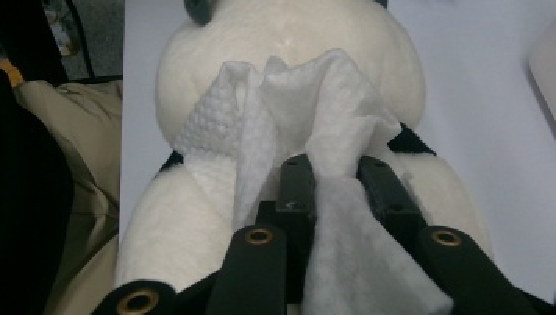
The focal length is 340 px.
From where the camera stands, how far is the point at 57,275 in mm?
304

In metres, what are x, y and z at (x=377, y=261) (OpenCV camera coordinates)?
(0.019, 0.020, 0.065)

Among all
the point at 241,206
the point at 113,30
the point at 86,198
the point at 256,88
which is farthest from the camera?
the point at 113,30

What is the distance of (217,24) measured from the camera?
15.9cm

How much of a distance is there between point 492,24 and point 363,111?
0.918 feet

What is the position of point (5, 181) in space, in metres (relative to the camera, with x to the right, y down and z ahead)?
(-0.213, 0.019, 0.277)

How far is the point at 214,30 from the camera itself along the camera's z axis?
15.7 cm

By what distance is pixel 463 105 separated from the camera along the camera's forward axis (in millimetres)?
263

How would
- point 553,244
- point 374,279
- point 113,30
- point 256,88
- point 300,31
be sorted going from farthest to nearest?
point 113,30, point 553,244, point 300,31, point 256,88, point 374,279

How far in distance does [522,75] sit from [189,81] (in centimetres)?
28.5

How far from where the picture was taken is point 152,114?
25.2cm

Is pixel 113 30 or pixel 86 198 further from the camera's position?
pixel 113 30

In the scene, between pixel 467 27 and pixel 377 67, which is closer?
pixel 377 67

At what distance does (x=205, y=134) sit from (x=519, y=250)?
0.697 feet

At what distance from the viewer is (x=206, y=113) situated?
0.413 feet

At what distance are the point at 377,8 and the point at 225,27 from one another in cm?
7.7

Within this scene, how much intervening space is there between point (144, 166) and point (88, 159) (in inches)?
6.57

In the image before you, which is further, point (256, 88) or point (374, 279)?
point (256, 88)

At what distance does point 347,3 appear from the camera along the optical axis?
16.1 centimetres

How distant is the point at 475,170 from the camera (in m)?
0.237

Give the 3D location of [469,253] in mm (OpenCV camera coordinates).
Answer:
(38, 19, 64)

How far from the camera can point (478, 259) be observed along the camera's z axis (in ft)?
0.204

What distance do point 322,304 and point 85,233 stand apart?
1.109 feet
